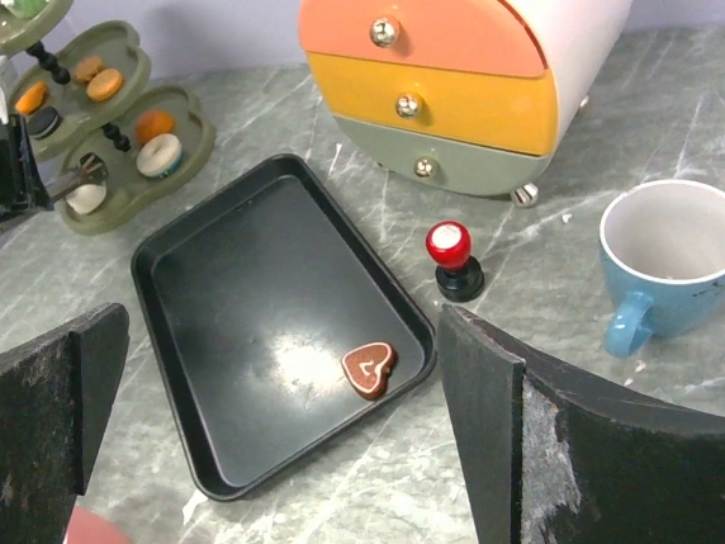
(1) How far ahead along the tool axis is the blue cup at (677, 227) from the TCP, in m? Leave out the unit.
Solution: 0.179
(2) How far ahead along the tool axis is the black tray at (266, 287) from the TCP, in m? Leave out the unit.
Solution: 0.265
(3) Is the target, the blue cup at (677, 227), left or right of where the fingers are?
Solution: right
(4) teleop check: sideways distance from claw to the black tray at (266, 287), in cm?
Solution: 3.2 left
